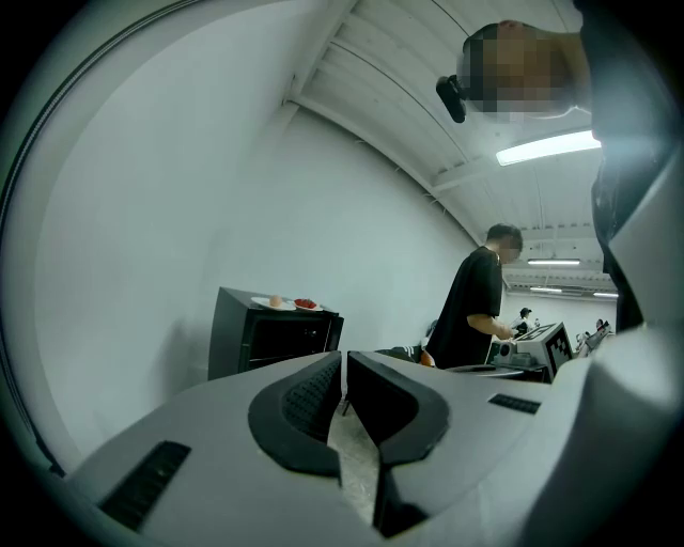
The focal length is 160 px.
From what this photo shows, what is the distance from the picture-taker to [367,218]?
62.38 inches

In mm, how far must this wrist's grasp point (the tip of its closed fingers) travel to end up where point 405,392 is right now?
55

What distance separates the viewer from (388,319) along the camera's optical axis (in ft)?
5.569

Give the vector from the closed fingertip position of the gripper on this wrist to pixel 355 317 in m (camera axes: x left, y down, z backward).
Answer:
(-0.119, 0.373, -1.379)

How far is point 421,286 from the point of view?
200.7 centimetres

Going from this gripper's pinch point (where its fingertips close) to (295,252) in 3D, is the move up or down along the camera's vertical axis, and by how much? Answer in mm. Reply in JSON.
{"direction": "up", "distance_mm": 212}

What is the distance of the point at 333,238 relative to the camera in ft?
4.581

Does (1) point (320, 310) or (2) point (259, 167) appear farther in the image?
(2) point (259, 167)

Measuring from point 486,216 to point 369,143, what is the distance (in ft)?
8.165

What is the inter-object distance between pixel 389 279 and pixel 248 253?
4.504ft

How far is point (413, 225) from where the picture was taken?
1957mm

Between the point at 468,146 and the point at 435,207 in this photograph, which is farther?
the point at 435,207

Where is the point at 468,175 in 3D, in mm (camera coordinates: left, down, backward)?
(-1536, -1181, -1483)

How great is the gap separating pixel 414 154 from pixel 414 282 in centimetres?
168.1

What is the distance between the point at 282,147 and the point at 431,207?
217.9 cm

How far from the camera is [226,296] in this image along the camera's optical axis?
549 millimetres

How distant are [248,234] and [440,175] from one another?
2457 millimetres

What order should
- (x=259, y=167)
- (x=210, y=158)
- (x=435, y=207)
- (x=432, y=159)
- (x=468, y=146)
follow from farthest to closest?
(x=435, y=207)
(x=432, y=159)
(x=468, y=146)
(x=259, y=167)
(x=210, y=158)

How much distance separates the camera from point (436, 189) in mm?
1952

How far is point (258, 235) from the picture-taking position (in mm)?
1091

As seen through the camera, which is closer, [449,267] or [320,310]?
[320,310]

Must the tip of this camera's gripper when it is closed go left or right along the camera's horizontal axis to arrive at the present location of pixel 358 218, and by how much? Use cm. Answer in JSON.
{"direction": "right", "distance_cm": 15.5}

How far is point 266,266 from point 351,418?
1.556 m

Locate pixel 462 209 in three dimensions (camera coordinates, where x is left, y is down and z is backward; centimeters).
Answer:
(-215.0, -112.8, -238.9)

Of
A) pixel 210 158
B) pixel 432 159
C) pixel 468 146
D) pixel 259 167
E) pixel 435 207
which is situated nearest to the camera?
pixel 210 158

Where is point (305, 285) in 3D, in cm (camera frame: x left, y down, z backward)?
(29.2, 10.3, -126.1)

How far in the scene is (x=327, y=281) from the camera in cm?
135.6
